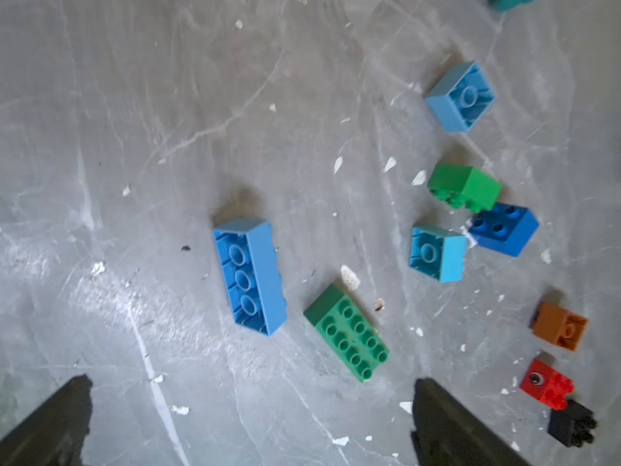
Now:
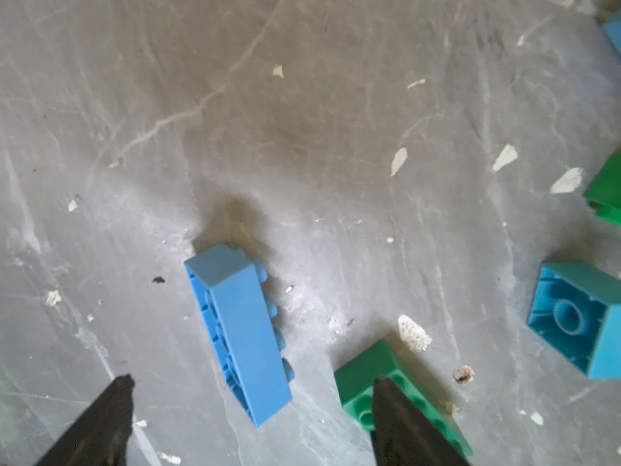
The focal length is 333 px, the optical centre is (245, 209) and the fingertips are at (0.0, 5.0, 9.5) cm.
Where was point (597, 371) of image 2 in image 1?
[444, 278]
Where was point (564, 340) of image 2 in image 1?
[427, 267]
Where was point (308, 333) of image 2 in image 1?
[288, 283]
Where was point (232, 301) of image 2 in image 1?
[256, 245]
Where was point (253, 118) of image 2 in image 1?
[257, 135]
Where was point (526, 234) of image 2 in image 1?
[403, 209]
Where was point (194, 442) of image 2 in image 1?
[200, 390]
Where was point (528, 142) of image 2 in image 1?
[400, 156]
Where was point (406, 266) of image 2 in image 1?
[344, 231]
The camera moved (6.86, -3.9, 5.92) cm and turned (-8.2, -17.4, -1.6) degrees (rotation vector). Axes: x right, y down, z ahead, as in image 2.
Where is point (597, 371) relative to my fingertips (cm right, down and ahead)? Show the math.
In image 1: (444, 278)
Lens distortion: small
With the camera's turn undone = (444, 278) rotated by (8.2, 17.4, 1.6) degrees = (608, 250)
Disparity in y = 250 - 371 = -121 px
Pixels from centre = 250 - 209 = 41 px
Depth = (focal length · move down - pixels from centre · move ahead) / disparity = (333 · (-3.9) - 41 · 5.92) / (-121) = (-1298.7 - 242.72) / (-121) = -1541.42 / (-121) = 12.7 cm
Right of the camera ≈ 13.5 cm
Down from the camera ≈ 5.8 cm
Offset = (right, down, depth) - fingertips = (13.5, 5.8, 12.7) - (0.0, 5.0, 9.5) = (13.5, 0.8, 3.2) cm
Would the fingertips close on that exact spot? no
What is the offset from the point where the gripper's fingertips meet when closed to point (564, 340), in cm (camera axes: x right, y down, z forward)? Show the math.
In image 1: (427, 267)
Lens distortion: small
With the camera's turn undone = (427, 267) rotated by (8.2, 17.4, 1.6) degrees = (583, 235)
Disparity in y = 235 - 340 = -105 px
Pixels from centre = 235 - 209 = 26 px
Depth = (focal length · move down - pixels from centre · move ahead) / disparity = (333 · (-3.9) - 26 · 5.92) / (-105) = (-1298.7 - 153.92) / (-105) = -1452.62 / (-105) = 13.8 cm
Right of the camera ≈ 13.2 cm
Down from the camera ≈ 5.1 cm
Offset = (right, down, depth) - fingertips = (13.2, 5.1, 13.8) - (0.0, 5.0, 9.5) = (13.2, 0.1, 4.3) cm
Would the fingertips close on that exact spot? no
